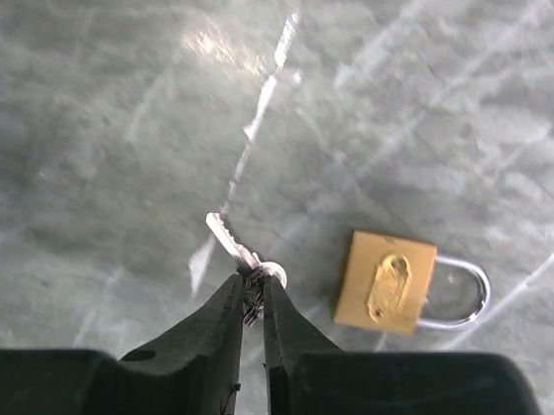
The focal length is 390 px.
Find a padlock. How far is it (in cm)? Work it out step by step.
Location: (390, 269)
Edge pixels: (407, 332), (423, 243)
Size in pixels = sqrt((423 - 407)^2 + (332 - 243)^2) = 90 px
True size: about 3.5 cm
Depth = focal length * true size / size in pixels = 390 * 3.5 / 90 = 15.2 cm
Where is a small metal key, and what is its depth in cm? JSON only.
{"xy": [252, 267], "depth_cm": 15.3}
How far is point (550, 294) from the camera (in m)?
0.153
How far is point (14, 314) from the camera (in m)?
0.164
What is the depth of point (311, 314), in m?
0.159
